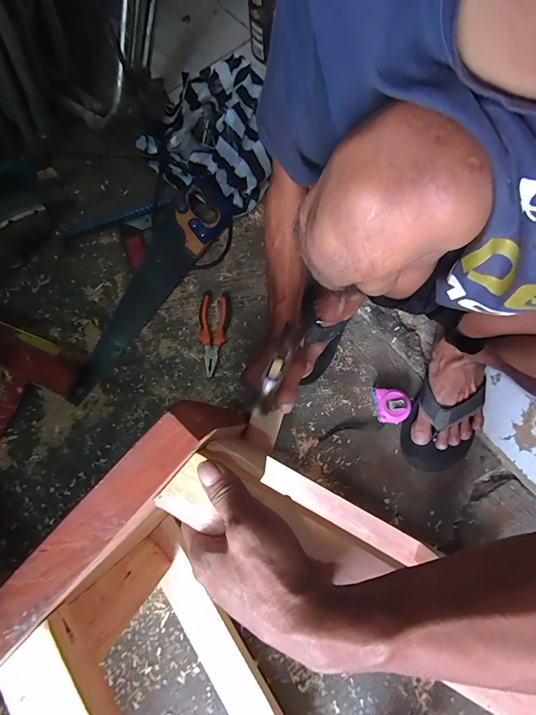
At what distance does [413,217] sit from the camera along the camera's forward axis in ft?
0.629

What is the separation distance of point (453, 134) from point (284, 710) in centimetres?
72.7

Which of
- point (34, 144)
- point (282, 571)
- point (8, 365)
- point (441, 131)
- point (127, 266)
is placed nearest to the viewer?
point (441, 131)

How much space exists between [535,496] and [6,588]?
72.8 cm

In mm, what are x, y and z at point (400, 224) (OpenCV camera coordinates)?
(78, -78, 195)

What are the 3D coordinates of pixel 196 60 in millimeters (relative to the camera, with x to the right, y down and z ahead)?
(-173, -722, 805)

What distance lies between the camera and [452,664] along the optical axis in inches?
6.96

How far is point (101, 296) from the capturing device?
2.133ft

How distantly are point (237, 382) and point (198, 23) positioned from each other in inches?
35.44

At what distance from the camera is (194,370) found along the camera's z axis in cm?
61.7

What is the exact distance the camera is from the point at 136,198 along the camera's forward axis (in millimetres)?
721

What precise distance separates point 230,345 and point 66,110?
57.3 centimetres

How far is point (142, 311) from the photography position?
25.21 inches

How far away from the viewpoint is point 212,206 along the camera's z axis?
665 mm

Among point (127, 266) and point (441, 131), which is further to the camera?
point (127, 266)

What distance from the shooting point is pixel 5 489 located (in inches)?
22.43

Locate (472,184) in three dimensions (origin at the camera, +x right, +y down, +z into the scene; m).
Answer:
(0.112, -0.094, 0.180)

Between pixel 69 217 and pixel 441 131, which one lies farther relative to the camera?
pixel 69 217

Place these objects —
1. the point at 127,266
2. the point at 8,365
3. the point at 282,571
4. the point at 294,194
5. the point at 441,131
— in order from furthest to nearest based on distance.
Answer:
the point at 127,266 > the point at 8,365 > the point at 294,194 > the point at 282,571 > the point at 441,131

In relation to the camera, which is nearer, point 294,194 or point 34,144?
point 294,194

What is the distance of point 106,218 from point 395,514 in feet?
2.580

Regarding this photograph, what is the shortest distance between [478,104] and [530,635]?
0.279 meters

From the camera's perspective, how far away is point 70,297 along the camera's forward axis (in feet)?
2.119
